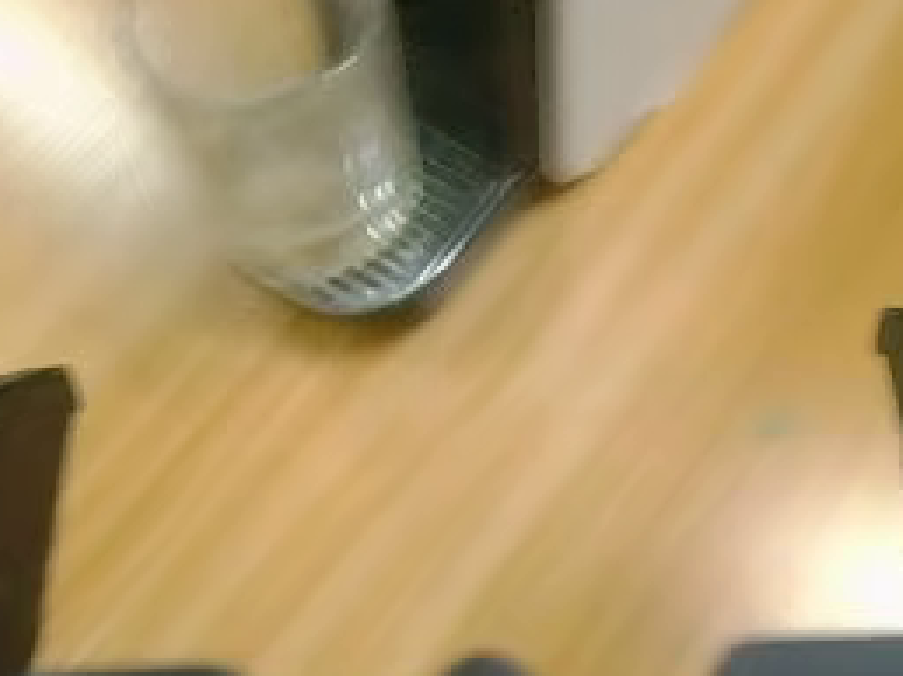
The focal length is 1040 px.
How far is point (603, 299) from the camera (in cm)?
35.7
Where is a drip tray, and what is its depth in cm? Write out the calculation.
Location: (470, 187)
Endpoints: (324, 313), (484, 157)
Apparent size = √((484 − 324)² + (313 − 157)²) = 223 px
True size ≈ 7.7 cm
Distance from the camera = focal length × true size ÷ apparent size = 1040 × 7.7 ÷ 223 = 35.9 cm
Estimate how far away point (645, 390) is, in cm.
34.3
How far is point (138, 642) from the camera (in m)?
0.32
